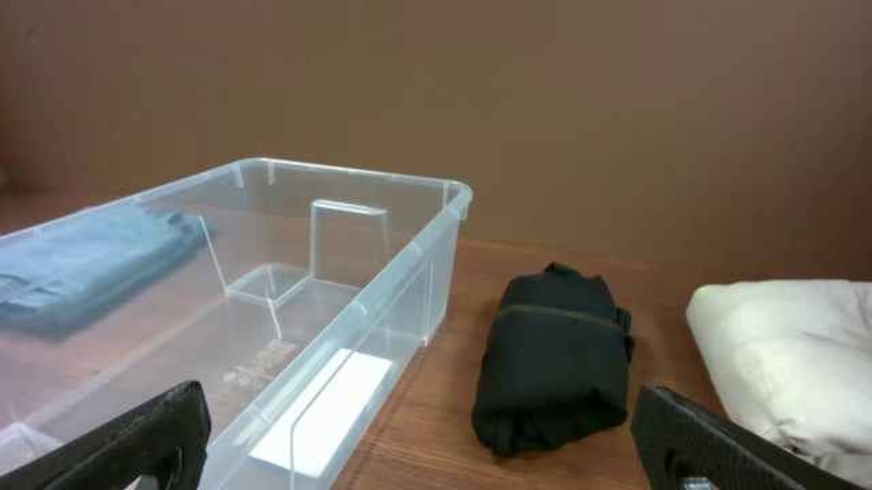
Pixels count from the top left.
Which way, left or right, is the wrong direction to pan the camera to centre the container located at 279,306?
right
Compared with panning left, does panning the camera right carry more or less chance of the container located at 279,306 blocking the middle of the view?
less
